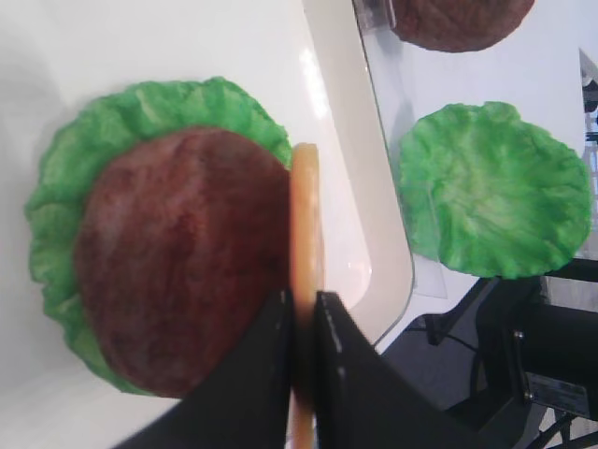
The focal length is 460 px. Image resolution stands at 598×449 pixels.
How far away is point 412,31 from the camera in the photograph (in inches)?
10.33

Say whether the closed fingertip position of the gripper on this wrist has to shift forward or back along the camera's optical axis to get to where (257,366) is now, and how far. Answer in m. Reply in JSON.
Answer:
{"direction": "back", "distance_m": 0.040}

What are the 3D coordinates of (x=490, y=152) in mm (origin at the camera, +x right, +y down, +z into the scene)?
(112, -31, 271)

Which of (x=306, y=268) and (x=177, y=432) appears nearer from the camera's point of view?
(x=177, y=432)

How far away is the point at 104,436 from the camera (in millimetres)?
174

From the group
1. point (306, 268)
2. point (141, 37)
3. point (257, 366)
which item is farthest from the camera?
point (141, 37)

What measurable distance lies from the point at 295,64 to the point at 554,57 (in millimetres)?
403

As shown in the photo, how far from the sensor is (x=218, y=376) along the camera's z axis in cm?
7.8

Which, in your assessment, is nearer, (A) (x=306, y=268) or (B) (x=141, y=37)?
(A) (x=306, y=268)

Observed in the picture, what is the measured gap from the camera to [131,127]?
0.152 metres

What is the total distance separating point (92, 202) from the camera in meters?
0.130

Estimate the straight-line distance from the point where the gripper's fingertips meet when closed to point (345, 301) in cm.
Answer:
15.6

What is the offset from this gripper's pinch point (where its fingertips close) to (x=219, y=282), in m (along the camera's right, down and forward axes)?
(-0.027, -0.002, 0.027)

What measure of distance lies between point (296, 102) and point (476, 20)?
0.333 feet

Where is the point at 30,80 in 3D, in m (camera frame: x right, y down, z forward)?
(-0.089, -0.040, 0.152)

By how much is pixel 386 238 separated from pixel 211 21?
15.4 cm

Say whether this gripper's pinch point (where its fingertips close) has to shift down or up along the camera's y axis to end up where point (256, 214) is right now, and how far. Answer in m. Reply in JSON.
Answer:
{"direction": "up", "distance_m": 0.024}

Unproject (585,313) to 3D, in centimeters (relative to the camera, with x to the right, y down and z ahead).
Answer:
(26.0, 10.0, 42.1)

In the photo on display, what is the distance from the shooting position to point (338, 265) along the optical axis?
0.874ft

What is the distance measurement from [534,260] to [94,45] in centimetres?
26.4

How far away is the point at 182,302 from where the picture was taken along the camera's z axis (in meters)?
0.141

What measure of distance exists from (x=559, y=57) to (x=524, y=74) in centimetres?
10.3

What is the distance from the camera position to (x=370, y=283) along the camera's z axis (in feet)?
0.934

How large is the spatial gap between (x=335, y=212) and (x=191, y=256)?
0.436 ft

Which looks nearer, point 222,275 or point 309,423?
point 309,423

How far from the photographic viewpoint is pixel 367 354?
8.6 cm

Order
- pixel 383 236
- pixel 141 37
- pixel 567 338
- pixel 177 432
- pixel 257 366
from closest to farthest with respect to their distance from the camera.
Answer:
pixel 177 432, pixel 257 366, pixel 141 37, pixel 383 236, pixel 567 338
